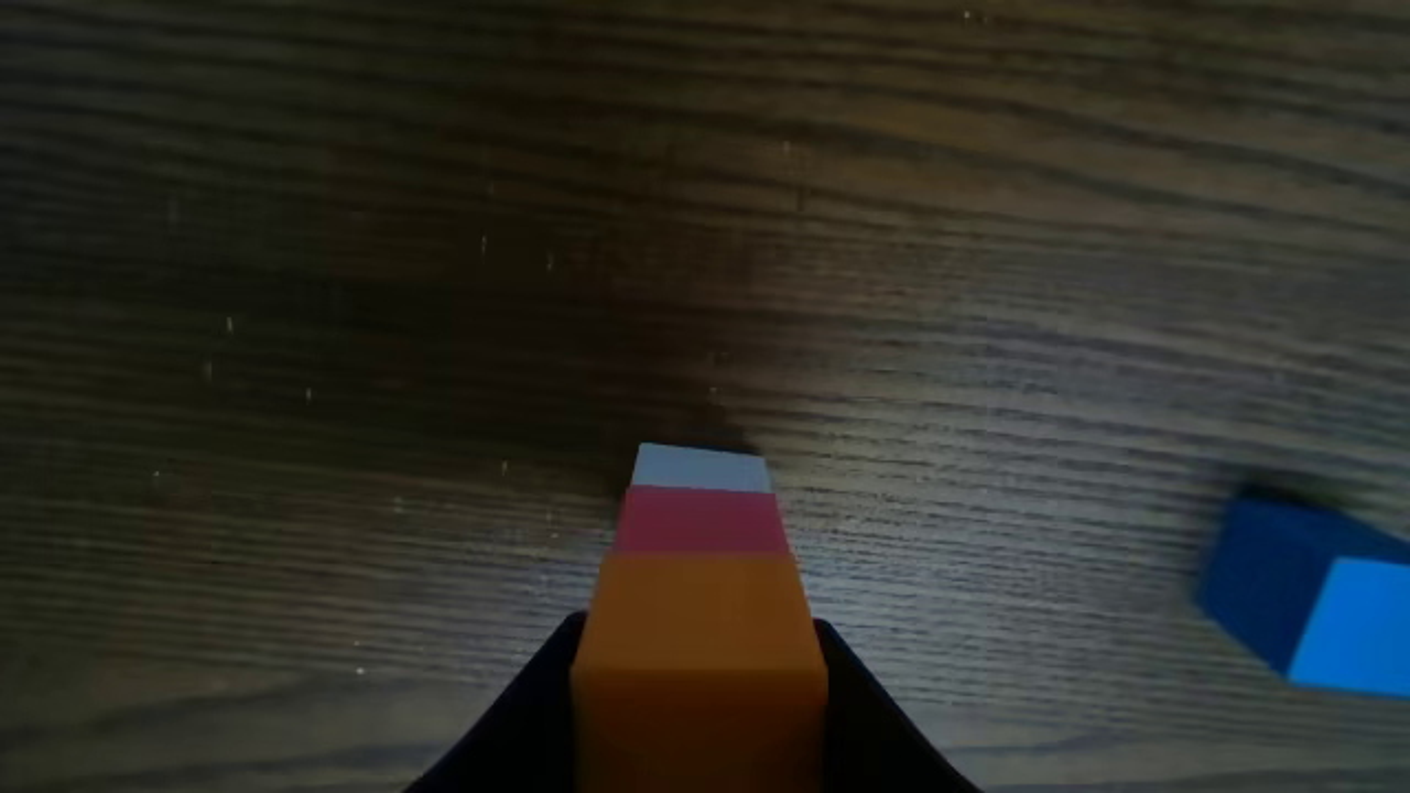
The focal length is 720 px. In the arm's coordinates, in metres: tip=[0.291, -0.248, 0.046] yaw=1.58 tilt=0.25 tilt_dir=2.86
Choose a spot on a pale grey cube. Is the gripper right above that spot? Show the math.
Pale grey cube: pixel (706, 468)
Spot straight below the gripper: (690, 662)
Gap right in the picture ≈ 0.003 m
Gap up in the picture ≈ 0.012 m
Picture right, in the arm's axes = (cos(yaw), sin(yaw)) = (cos(1.58), sin(1.58)) = (-0.009, 1.000)
Picture up, in the arm's axes = (-sin(yaw), cos(yaw)) = (-1.000, -0.009)
Move = gap right × picture right + gap up × picture up = 0.003 × (-0.009, 1.000) + 0.012 × (-1.000, -0.009) = (-0.012, 0.003) m
New position = tip + move = (0.291, -0.248) + (-0.012, 0.003) = (0.279, -0.245) m
Distance to move = √((-0.012)² + 0.003²) = 0.012 m
Lined up (within 0.02 m)? 0.012 < 0.02, so yes
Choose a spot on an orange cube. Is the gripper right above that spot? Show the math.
Orange cube: pixel (699, 639)
Spot straight below the gripper: (690, 662)
Gap right in the picture ≈ 0.001 m
Gap up in the picture ≈ 0.014 m
Picture right, in the arm's axes = (cos(yaw), sin(yaw)) = (cos(1.58), sin(1.58)) = (-0.009, 1.000)
Picture up, in the arm's axes = (-sin(yaw), cos(yaw)) = (-1.000, -0.009)
Move = gap right × picture right + gap up × picture up = 0.001 × (-0.009, 1.000) + 0.014 × (-1.000, -0.009) = (-0.014, 0.001) m
New position = tip + move = (0.291, -0.248) + (-0.014, 0.001) = (0.277, -0.247) m
Distance to move = √((-0.014)² + 0.001²) = 0.014 m
Lined up (within 0.02 m)? 0.014 < 0.02, so yes
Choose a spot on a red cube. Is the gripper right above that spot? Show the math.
Red cube: pixel (703, 523)
Spot straight below the gripper: (690, 662)
Gap right in the picture ≈ 0.002 m
Gap up in the picture ≈ 0.014 m
Picture right, in the arm's axes = (cos(yaw), sin(yaw)) = (cos(1.58), sin(1.58)) = (-0.009, 1.000)
Picture up, in the arm's axes = (-sin(yaw), cos(yaw)) = (-1.000, -0.009)
Move = gap right × picture right + gap up × picture up = 0.002 × (-0.009, 1.000) + 0.014 × (-1.000, -0.009) = (-0.014, 0.002) m
New position = tip + move = (0.291, -0.248) + (-0.014, 0.002) = (0.277, -0.246) m
Distance to move = √((-0.014)² + 0.002²) = 0.014 m
Lined up (within 0.02 m)? 0.014 < 0.02, so yes
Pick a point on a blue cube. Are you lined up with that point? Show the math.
Blue cube: pixel (1311, 617)
Spot straight below the gripper: (690, 662)
Gap right in the picture ≈ 0.114 m
Gap up in the picture ≈ -0.012 m (measured in the arm's xy plane; from this camera angle, the point appears above the landing spot)
Picture right, in the arm's axes = (cos(yaw), sin(yaw)) = (cos(1.58), sin(1.58)) = (-0.009, 1.000)
Picture up, in the arm's axes = (-sin(yaw), cos(yaw)) = (-1.000, -0.009)
Move = gap right × picture right + gap up × picture up = 0.114 × (-0.009, 1.000) + (-0.012) × (-1.000, -0.009) = (0.011, 0.114) m
New position = tip + move = (0.291, -0.248) + (0.011, 0.114) = (0.302, -0.134) m
Distance to move = √(0.011² + 0.114²) = 0.115 m
Lined up (within 0.02 m)? 0.115 ≥ 0.02, so no
